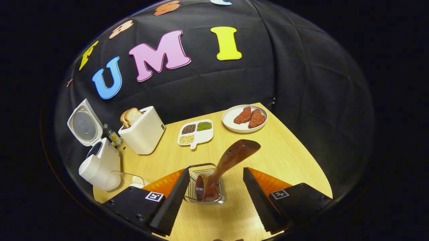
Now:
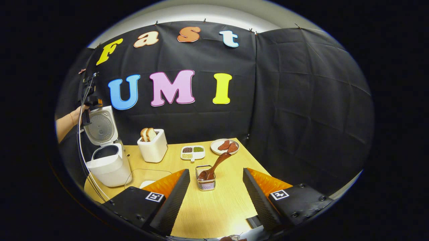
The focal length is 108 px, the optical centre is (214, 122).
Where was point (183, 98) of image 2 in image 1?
[175, 61]
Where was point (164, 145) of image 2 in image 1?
[155, 128]
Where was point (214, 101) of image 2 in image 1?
[219, 57]
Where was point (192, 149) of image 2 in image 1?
[195, 127]
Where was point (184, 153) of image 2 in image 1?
[183, 135]
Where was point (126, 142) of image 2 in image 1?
hidden
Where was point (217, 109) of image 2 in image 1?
[225, 66]
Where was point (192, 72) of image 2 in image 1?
[179, 32]
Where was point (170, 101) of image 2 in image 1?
[159, 70]
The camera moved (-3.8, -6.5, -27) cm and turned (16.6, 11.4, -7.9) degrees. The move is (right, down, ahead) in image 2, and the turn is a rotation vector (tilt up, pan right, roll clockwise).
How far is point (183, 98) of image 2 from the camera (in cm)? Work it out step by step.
Same point in image 1: (175, 61)
Lens distortion: too large to triangulate
Depth by eye ~ 81.5 cm
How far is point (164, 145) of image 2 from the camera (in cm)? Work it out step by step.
Same point in image 1: (155, 128)
Lens distortion: too large to triangulate
Depth by eye ~ 64.7 cm
